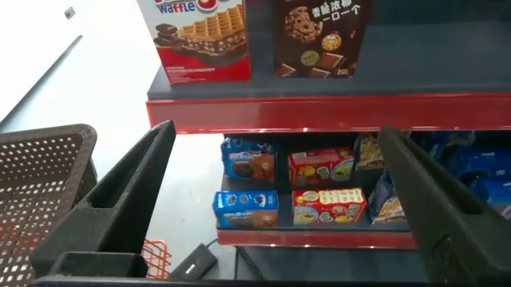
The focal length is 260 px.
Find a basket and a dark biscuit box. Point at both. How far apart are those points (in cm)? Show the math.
Basket: at (46, 167), depth ≈ 35.4 cm
Dark biscuit box: at (318, 26), depth ≈ 22.9 cm
Gap across the image ≈ 36.7 cm
Depth gap = 35.4 − 22.9 = 12.5 cm
Straight-line distance = √(gap across the image² + depth gap²) = √(36.7² + 12.5²) = 38.8 cm
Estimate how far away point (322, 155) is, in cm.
58.4
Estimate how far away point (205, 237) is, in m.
1.092
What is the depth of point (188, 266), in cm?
96.5
